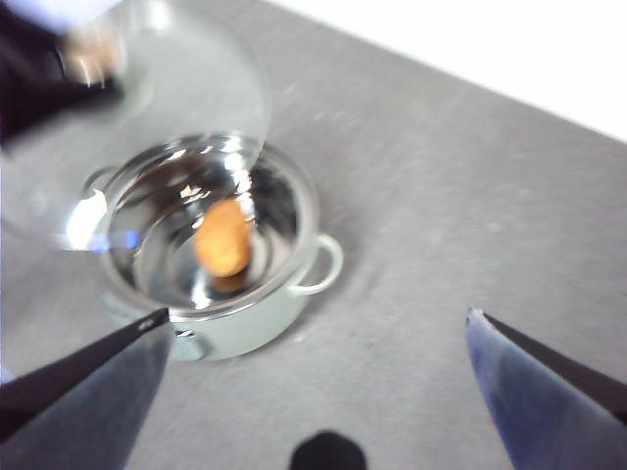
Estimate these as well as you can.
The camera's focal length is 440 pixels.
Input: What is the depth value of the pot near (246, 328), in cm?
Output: 45.1 cm
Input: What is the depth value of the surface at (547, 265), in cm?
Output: 59.8 cm
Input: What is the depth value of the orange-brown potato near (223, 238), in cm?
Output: 48.6 cm
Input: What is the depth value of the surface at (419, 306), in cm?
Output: 56.3 cm
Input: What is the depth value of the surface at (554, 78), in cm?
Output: 71.8 cm
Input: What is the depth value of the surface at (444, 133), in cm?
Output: 72.5 cm
